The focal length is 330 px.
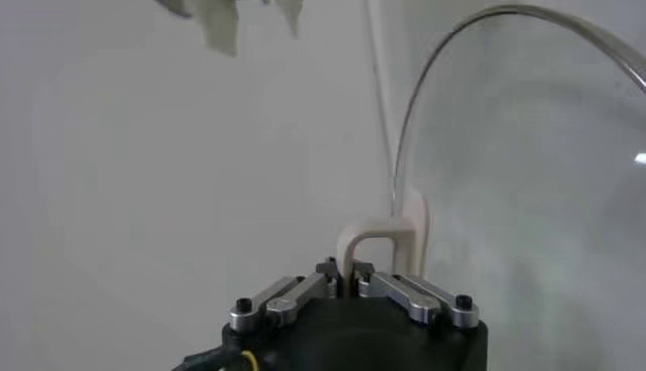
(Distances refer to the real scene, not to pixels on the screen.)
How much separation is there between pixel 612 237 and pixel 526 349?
14.1 cm

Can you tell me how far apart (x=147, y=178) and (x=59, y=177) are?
0.525 feet

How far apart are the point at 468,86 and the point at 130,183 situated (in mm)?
599

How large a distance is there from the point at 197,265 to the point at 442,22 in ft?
1.967

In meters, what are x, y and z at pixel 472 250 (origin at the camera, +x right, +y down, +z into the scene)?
(0.139, 0.059, 0.314)

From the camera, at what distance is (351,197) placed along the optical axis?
25.00 inches

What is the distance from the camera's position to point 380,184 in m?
0.630

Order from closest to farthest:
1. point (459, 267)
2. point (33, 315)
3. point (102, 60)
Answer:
point (459, 267), point (102, 60), point (33, 315)

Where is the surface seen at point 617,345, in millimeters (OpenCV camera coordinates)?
(145, 78, 164)

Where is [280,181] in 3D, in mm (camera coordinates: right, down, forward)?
(-87, -13, 624)

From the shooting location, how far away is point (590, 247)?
0.167 m

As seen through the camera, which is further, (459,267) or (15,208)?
(15,208)

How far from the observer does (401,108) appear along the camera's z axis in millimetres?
470

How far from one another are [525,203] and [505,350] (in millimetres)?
151

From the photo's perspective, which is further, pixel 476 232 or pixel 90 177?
pixel 90 177

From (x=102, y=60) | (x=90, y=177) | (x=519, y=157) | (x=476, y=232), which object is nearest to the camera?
(x=519, y=157)

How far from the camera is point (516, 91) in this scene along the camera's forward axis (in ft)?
0.662

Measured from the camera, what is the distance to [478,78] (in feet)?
0.797

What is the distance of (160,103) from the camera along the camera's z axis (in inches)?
22.81

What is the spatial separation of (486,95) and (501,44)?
1.52 inches

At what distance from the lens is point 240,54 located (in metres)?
0.565

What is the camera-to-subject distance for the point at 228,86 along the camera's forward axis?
1.893ft

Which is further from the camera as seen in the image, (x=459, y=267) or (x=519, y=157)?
(x=459, y=267)
